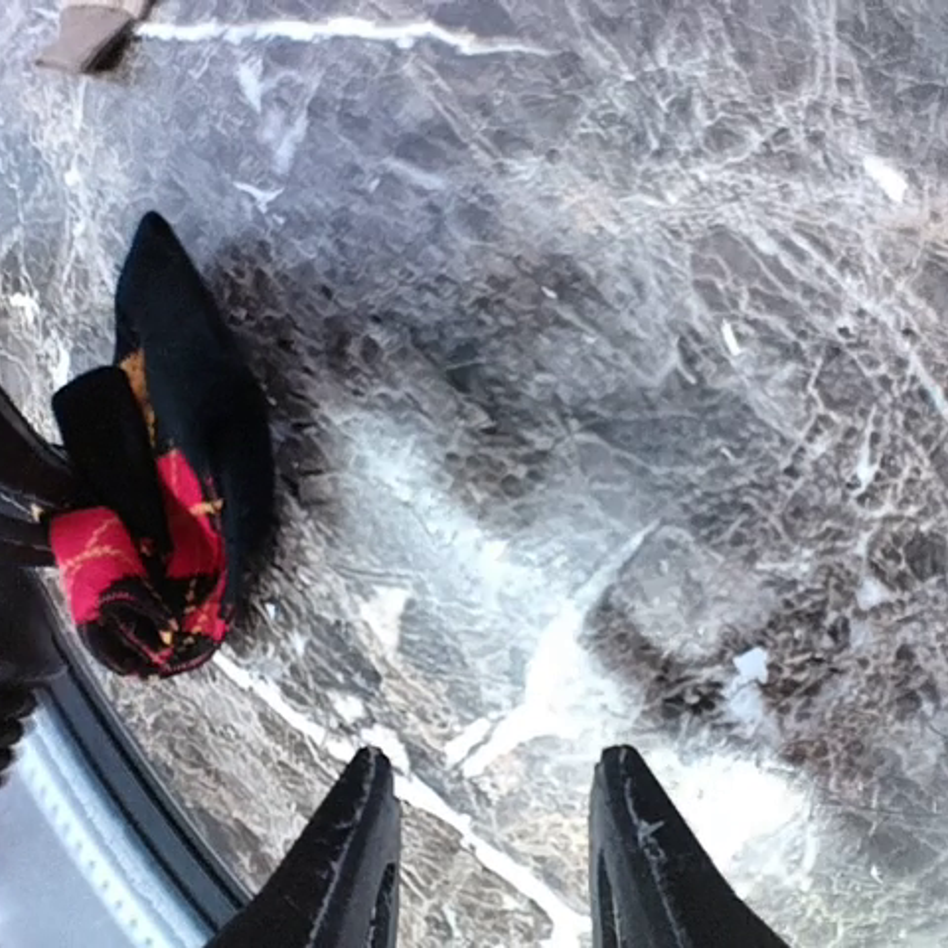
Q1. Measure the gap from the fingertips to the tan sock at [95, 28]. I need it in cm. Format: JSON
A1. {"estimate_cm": 27.1}

